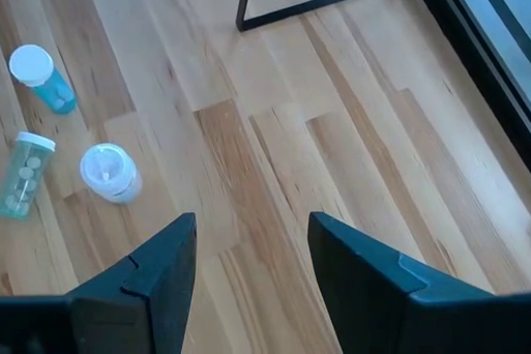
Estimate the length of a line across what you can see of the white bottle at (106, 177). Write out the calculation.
Real size ≈ 3.2 cm
Edge pixels: (93, 191), (129, 155)
Size in the image = √((129 - 93)² + (191 - 155)²) = 51 px
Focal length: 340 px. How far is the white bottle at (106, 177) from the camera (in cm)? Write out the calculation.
Distance = focal length × real size / size in the image = 340 × 3.2 / 51 = 21.3 cm
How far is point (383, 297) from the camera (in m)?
0.066
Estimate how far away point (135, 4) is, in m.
0.312
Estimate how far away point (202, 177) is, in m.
0.281
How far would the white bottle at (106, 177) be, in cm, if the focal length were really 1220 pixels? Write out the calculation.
Distance = focal length × real size / size in the image = 1220 × 3.2 / 51 = 76.5 cm
